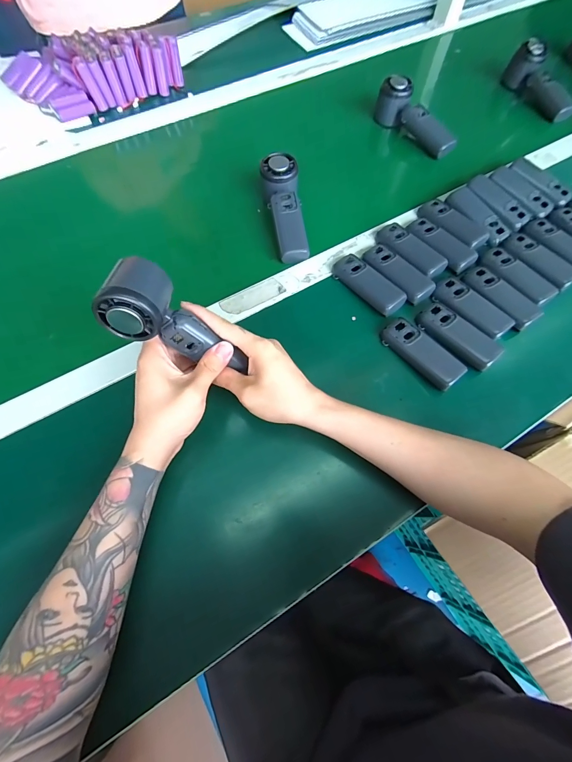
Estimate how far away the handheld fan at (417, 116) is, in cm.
55.7
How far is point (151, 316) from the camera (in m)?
0.285
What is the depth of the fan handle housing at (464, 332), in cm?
40.7
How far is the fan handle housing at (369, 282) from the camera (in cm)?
43.4
